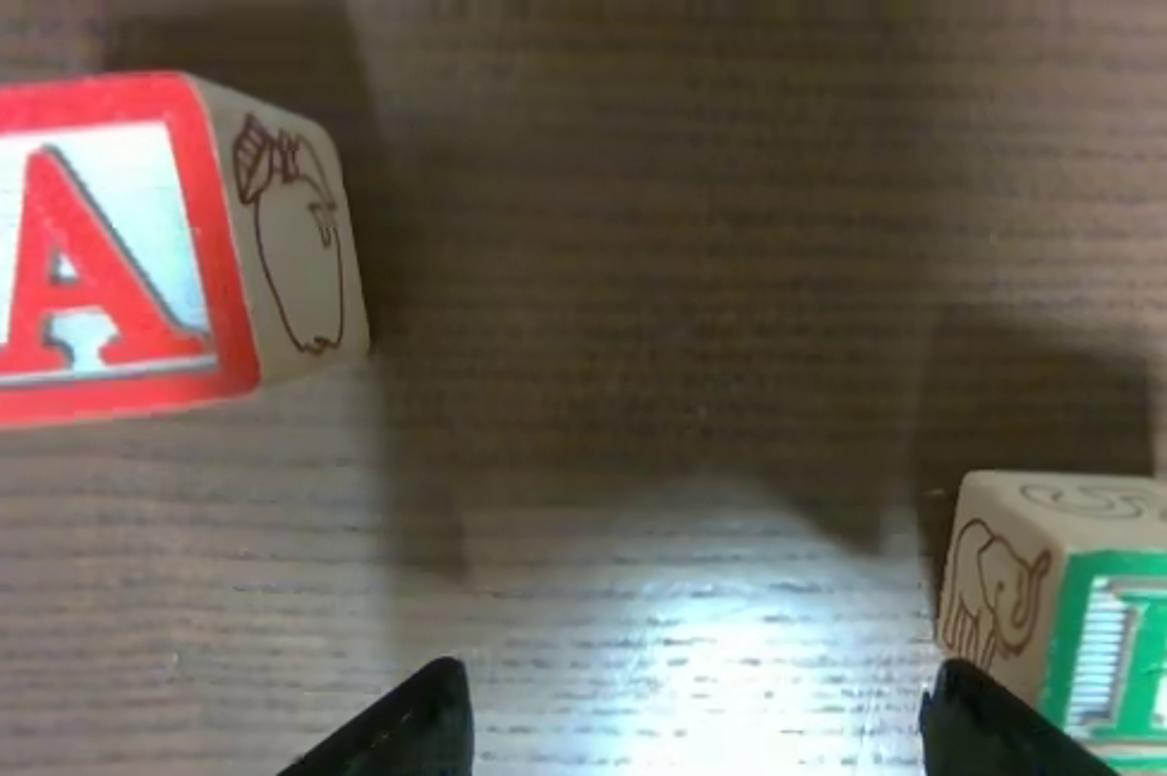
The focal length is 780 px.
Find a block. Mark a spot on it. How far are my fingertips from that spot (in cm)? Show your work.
Where the fingertips would meet: pixel (685, 704), depth ~ 9.5 cm
Block: pixel (142, 288), depth ~ 7.2 cm
Forward = object depth - fingertip depth = 7.2 - 9.5 = -2.3 cm
Right of the fingertips ~ -5.1 cm
Down from the fingertips ~ -4.7 cm
Distance = sqrt(forward**2 + right**2 + down**2) = sqrt((-2.3)**2 + (-5.1)**2 + (-4.7)**2) = 7.3 cm
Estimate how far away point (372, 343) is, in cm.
10.5
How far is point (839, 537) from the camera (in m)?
0.114
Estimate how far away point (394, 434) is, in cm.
10.7
